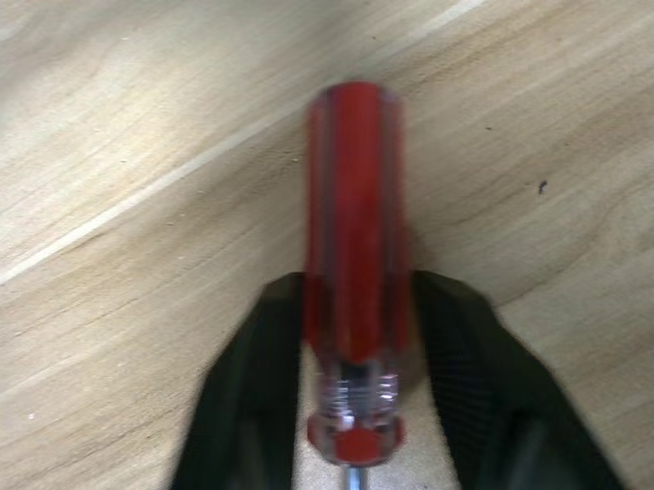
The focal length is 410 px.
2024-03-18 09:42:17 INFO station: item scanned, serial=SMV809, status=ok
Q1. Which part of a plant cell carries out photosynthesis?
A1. The chloroplast

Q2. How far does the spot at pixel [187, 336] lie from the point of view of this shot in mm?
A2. 118

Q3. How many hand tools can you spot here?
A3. There is one hand tool.

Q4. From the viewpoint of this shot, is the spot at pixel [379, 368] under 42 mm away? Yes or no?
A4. no

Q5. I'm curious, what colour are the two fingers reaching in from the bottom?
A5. The fingers are black.

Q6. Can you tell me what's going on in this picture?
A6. A screwdriver with a red and clear handle sits between two dark gripper fingers above a wood-grain surface.

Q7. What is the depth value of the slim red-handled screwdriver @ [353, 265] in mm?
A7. 94

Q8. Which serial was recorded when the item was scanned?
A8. The serial recorded was SMV809.

